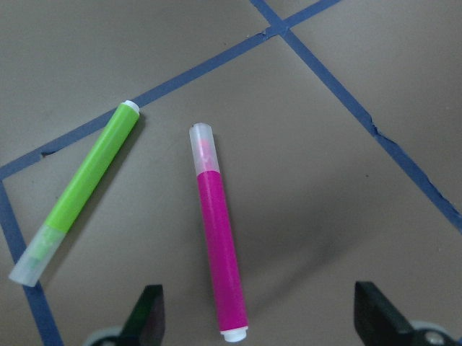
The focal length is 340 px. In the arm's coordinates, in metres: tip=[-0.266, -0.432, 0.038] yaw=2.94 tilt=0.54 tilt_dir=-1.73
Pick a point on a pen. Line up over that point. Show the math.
Pen: pixel (220, 267)
Where the gripper would land: (255, 299)
Offset right in the image ≈ -0.020 m
Offset up in the image ≈ 0.017 m
Image right, in the arm's axes = (cos(yaw), sin(yaw)) = (cos(2.94), sin(2.94)) = (-0.980, 0.200)
Image up, in the arm's axes = (-sin(yaw), cos(yaw)) = (-0.200, -0.980)
Move = offset right × image right + offset up × image up = -0.020 × (-0.980, 0.200) + 0.017 × (-0.200, -0.980) = (0.016, -0.021) m
New position = tip + move = (-0.266, -0.432) + (0.016, -0.021) = (-0.250, -0.453) m
Distance to move = √(0.016² + (-0.021)²) = 0.026 m
Lined up already (within 0.02 m)? 0.026 ≥ 0.02, so no
